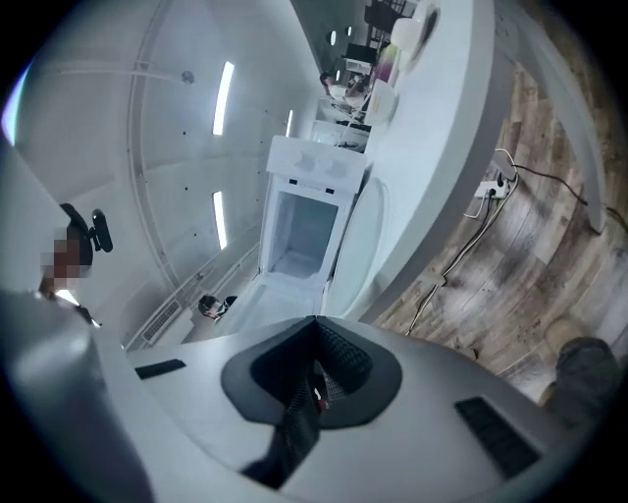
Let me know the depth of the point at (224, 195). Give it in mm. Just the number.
3264

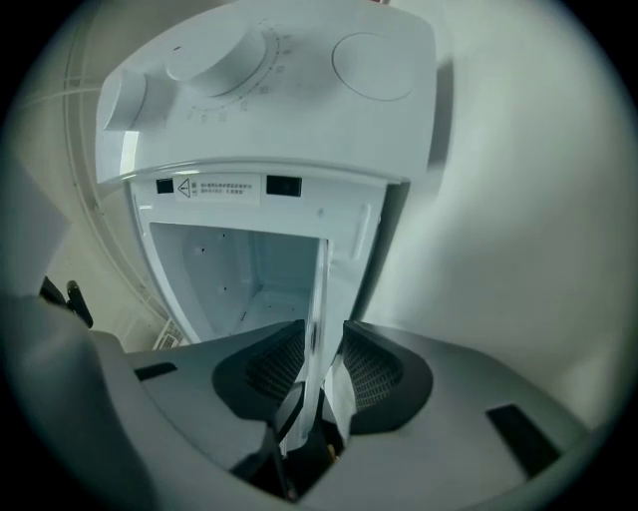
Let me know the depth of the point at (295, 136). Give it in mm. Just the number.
50

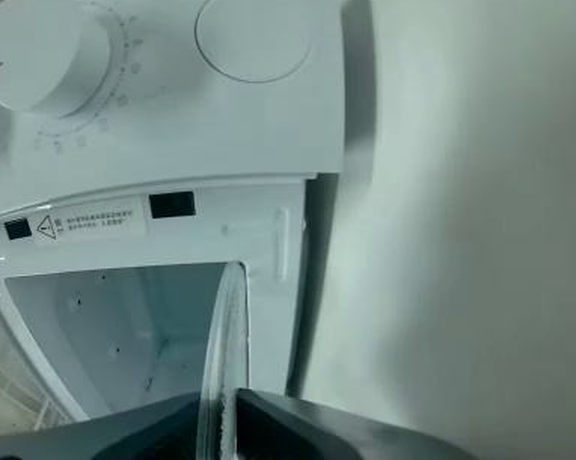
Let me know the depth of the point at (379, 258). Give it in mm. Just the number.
96

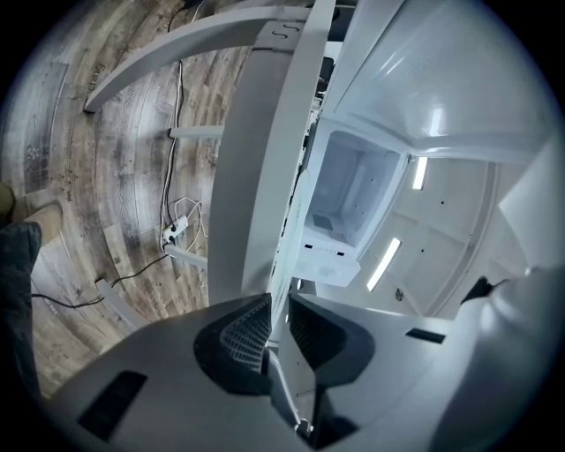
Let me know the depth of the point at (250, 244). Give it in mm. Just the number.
92

